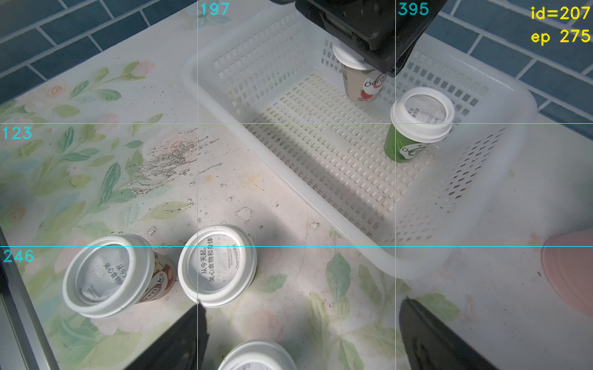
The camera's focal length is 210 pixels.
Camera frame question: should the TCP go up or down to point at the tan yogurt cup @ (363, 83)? Up.
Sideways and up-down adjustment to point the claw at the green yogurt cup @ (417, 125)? Right 13.4 cm, up 4.4 cm.
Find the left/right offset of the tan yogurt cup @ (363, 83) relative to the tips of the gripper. Right 6.9 cm.
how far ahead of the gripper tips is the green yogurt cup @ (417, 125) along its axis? About 18.5 cm.
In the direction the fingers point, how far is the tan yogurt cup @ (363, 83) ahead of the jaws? About 19.4 cm.
